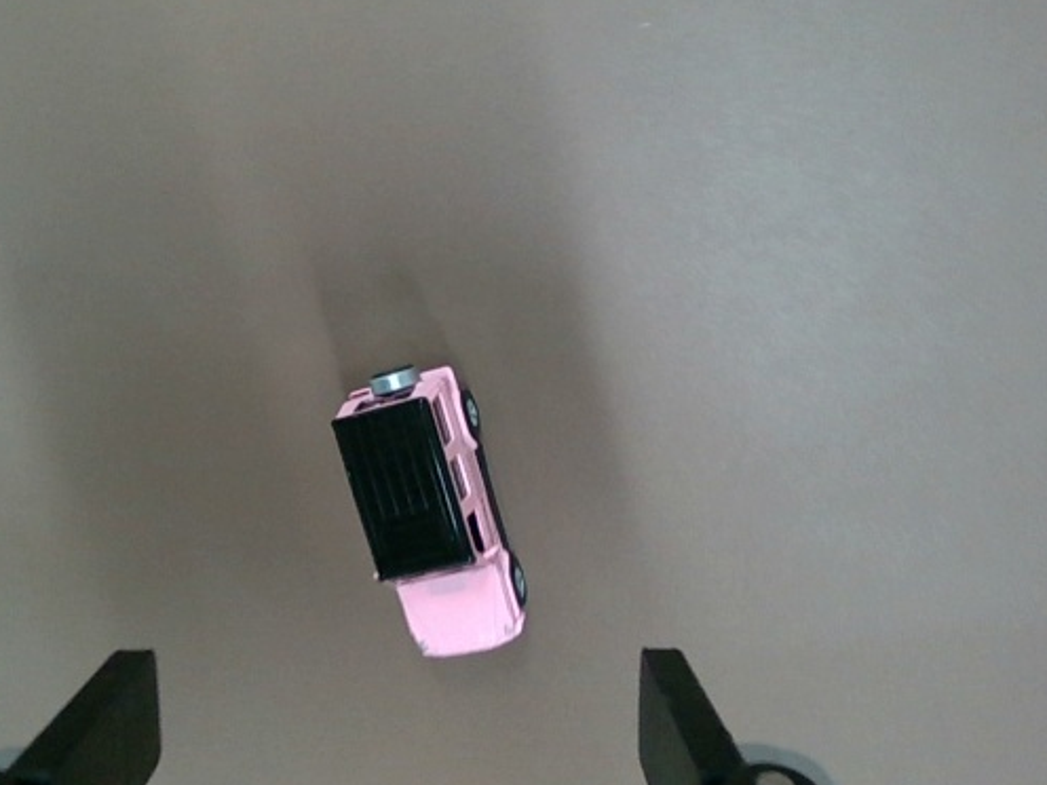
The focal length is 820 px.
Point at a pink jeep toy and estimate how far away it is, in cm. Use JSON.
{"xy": [406, 429], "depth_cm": 32.4}
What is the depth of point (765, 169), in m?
0.329
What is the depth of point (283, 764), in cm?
41.7
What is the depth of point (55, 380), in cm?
41.5
